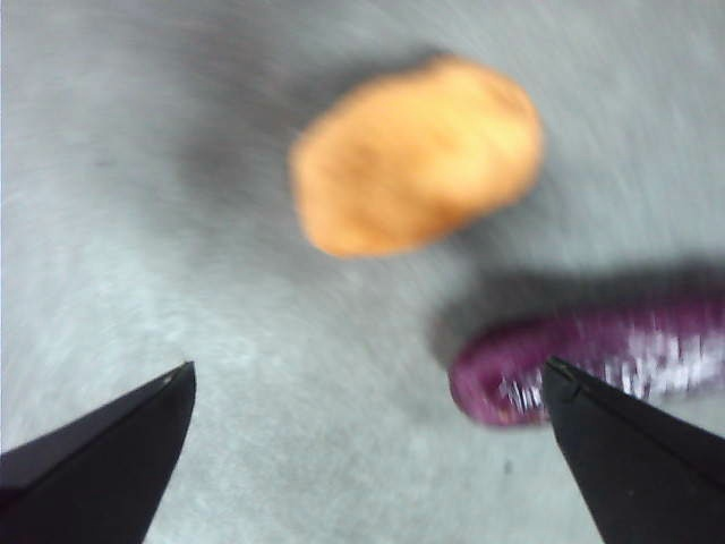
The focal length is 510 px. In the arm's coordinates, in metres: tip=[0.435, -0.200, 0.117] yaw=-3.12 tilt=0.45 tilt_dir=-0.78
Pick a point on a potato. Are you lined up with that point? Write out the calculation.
Potato: pixel (416, 155)
Where the gripper would land: (442, 324)
Offset right in the image ~ 0.001 m
Offset up in the image ~ 0.065 m
Image right, in the arm's axes = (cos(yaw), sin(yaw)) = (cos(-3.12), sin(-3.12)) = (-1.000, -0.022)
Image up, in the arm's axes = (-sin(yaw), cos(yaw)) = (0.022, -1.000)
Move = offset right * image right + offset up * image up = 0.001 * (-1.000, -0.022) + 0.065 * (0.022, -1.000) = (0.000, -0.065) m
Goal = tip + move = (0.435, -0.200) + (0.000, -0.065) = (0.435, -0.265) m
Length of the move = sqrt(0.000**2 + (-0.065)**2) = 0.065 m
Lined up (within 0.02 m)? 0.065 >= 0.02, so no
